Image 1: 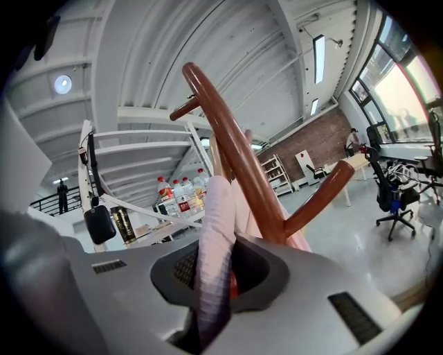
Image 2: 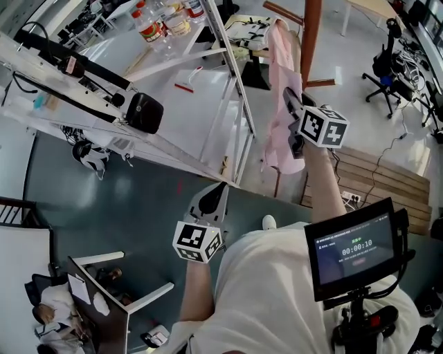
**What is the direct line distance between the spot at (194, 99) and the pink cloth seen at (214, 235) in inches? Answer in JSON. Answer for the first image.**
{"estimate_in": 7.6}

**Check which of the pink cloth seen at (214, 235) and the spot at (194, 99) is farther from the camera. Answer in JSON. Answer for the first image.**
{"estimate": "spot at (194, 99)"}

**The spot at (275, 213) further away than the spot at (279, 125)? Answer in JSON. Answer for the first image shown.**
{"estimate": false}

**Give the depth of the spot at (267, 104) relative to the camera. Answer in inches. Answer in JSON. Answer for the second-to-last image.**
{"estimate_in": 84.2}

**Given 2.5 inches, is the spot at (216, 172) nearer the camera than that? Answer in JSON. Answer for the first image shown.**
{"estimate": false}

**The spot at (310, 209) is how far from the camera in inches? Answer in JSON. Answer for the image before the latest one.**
{"estimate_in": 3.2}

